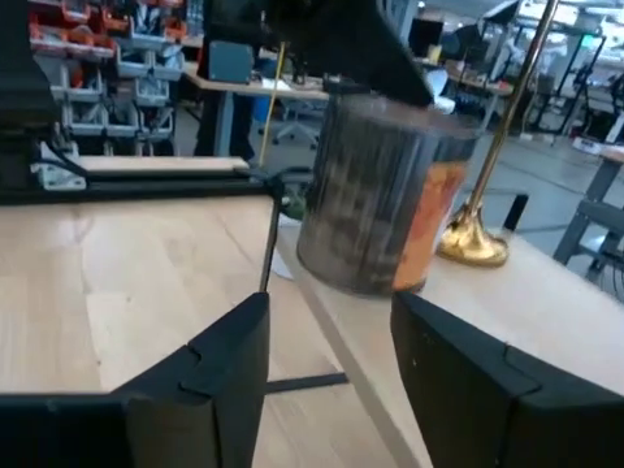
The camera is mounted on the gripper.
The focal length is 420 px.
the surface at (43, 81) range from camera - 0.473 metres
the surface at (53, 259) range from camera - 0.429 metres
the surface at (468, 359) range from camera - 0.070 metres
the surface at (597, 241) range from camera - 2.506 metres
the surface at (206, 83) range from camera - 2.016 metres
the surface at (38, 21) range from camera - 1.695 metres
